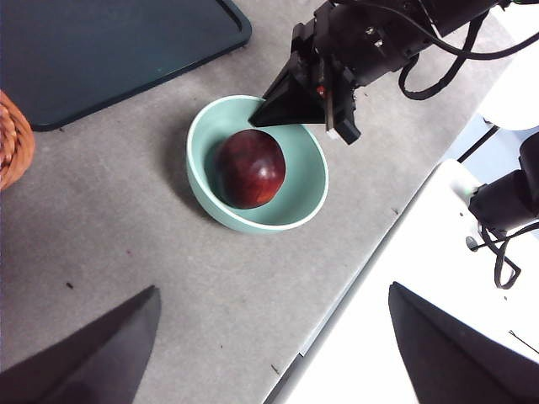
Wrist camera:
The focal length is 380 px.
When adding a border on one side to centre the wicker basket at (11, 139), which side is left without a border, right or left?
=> right
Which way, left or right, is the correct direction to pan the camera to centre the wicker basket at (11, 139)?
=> left
